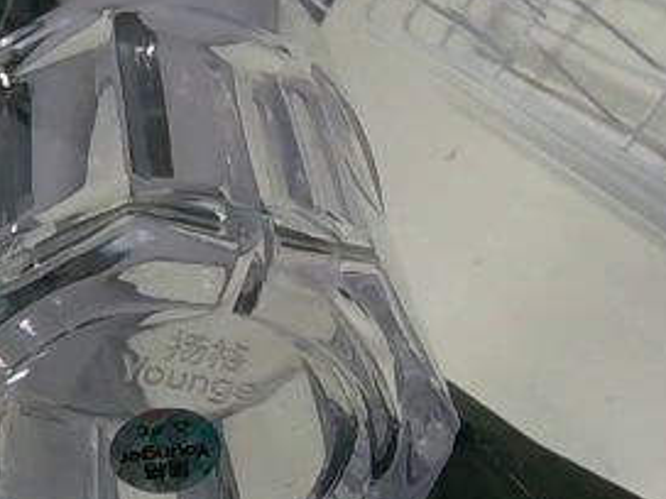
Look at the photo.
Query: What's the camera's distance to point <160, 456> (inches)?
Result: 4.1 inches.
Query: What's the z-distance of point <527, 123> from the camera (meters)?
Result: 0.570 meters.
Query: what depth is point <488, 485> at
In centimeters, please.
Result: 9.8 centimeters.
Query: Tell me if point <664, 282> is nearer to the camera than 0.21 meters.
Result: No.
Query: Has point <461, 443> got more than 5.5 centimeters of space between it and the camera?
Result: Yes.
